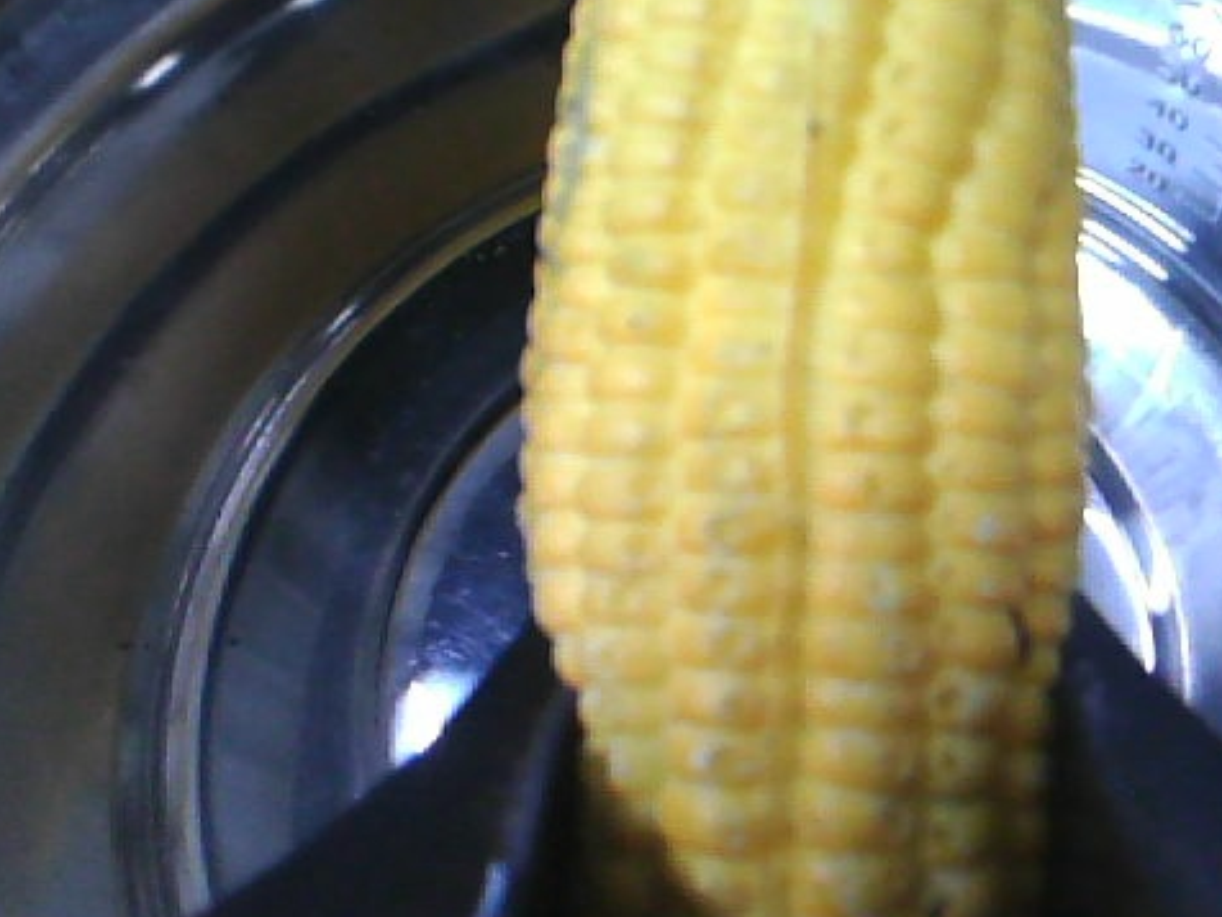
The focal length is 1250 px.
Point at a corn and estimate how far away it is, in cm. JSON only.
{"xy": [802, 497], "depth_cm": 8.2}
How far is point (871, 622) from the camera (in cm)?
8.1
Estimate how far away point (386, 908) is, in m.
0.06
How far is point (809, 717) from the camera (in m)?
0.08
